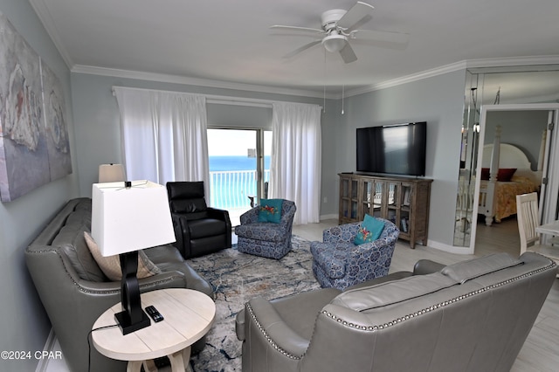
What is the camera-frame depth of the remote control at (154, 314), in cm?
147.0
